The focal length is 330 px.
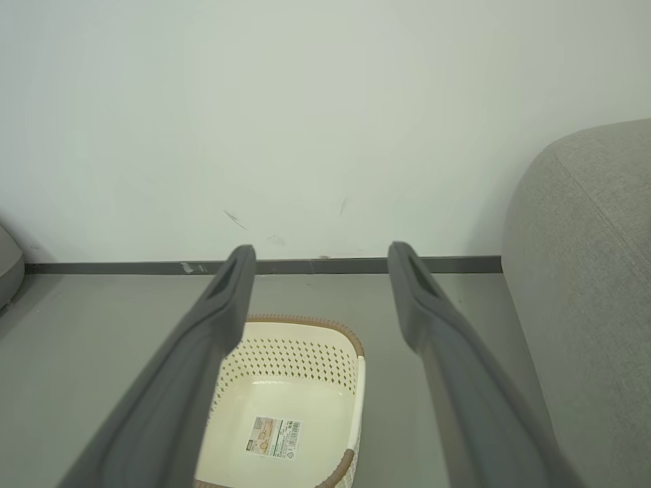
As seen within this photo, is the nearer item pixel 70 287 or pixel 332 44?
pixel 332 44

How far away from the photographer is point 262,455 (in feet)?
1.644

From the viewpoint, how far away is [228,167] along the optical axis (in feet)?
2.140

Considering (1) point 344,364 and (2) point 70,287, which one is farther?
(2) point 70,287

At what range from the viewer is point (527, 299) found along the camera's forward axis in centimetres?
43.6

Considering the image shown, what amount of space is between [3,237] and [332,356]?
102.4cm

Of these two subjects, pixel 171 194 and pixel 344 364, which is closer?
pixel 344 364

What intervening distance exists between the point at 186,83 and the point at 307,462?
636mm

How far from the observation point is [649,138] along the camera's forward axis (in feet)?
1.189

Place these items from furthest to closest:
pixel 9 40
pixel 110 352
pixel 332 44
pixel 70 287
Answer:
pixel 70 287
pixel 110 352
pixel 9 40
pixel 332 44

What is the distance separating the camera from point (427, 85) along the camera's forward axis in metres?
0.496

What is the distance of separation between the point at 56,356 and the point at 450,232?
0.912m

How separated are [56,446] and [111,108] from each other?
0.635 metres

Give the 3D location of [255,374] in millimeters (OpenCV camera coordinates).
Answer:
(-124, 234, 593)

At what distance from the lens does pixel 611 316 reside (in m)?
0.279

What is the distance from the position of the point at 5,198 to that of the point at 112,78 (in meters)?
0.600

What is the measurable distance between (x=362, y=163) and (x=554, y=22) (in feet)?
1.031

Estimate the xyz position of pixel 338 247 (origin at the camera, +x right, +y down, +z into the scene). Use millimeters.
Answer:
(30, 8, 733)

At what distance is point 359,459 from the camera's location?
1.572 ft

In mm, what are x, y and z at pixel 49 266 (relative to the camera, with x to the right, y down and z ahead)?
(-867, 70, 987)

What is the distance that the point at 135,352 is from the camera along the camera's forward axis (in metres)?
0.703

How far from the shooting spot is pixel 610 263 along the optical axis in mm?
293

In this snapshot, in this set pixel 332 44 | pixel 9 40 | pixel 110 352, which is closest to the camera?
pixel 332 44
